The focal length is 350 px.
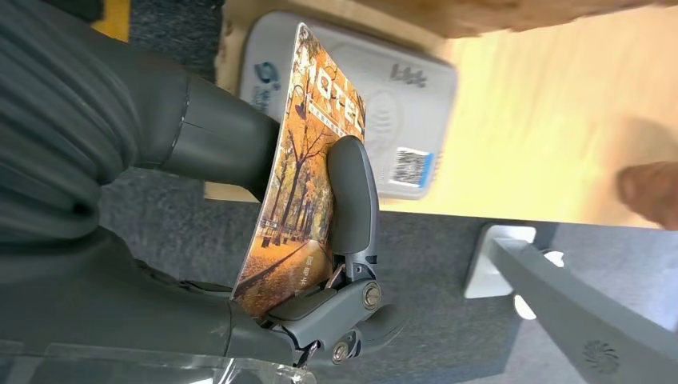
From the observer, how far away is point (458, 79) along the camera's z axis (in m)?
0.210

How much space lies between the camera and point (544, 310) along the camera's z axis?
4.086 ft

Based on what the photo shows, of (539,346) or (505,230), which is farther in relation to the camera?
(539,346)

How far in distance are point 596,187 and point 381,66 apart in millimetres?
294

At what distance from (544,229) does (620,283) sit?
0.982 meters

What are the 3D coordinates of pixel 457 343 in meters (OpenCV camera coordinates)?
(0.596, 0.734, 1.705)

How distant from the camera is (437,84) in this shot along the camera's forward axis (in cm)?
20.3

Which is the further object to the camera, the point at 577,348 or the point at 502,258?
the point at 502,258

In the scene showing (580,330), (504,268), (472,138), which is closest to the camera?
(472,138)

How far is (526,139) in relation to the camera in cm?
28.9

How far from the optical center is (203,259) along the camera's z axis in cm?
103.6

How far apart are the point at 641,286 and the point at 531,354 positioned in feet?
3.164

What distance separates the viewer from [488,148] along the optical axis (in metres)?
0.276

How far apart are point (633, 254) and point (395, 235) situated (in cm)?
178.3

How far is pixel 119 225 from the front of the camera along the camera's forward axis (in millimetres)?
913

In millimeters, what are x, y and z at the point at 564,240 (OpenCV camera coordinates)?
(1165, 227, 1759)

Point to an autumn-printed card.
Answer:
(300, 177)

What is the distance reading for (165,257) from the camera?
991 millimetres
